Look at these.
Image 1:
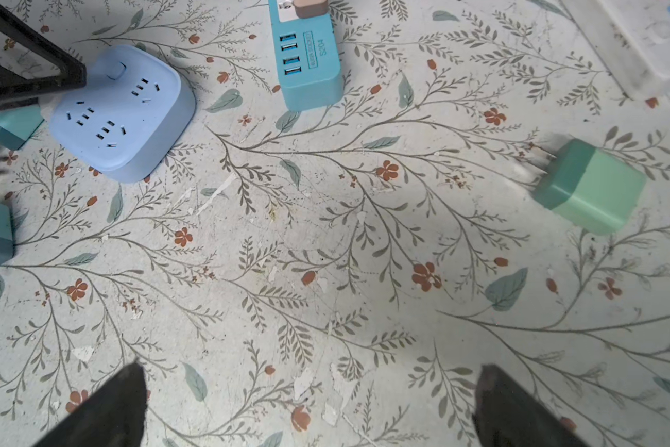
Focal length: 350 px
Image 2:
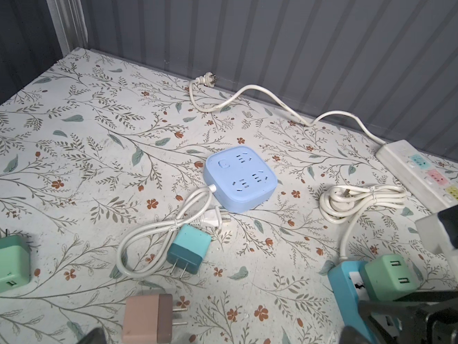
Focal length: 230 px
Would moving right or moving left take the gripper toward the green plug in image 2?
Left.
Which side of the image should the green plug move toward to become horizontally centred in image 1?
Left.
